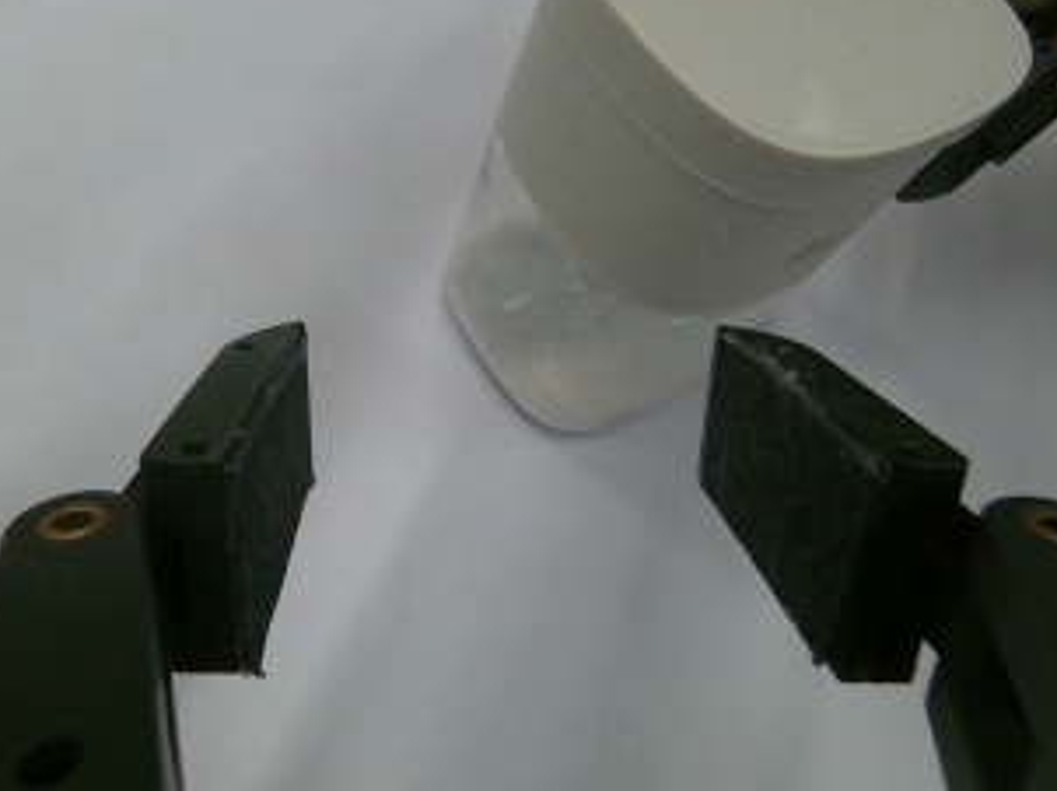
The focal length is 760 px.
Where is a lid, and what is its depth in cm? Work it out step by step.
Position in the image: (813, 64)
Edges: (603, 77), (1020, 77)
Span in pixels = 1020 - 603 = 417 px
Real span ~ 8.0 cm
Depth = focal length * real span / span in pixels = 760 * 8.0 / 417 = 14.6 cm
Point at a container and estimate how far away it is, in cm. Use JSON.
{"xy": [740, 89], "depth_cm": 13.1}
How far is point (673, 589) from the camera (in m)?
0.20
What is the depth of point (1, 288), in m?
0.20
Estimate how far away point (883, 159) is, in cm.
13.0
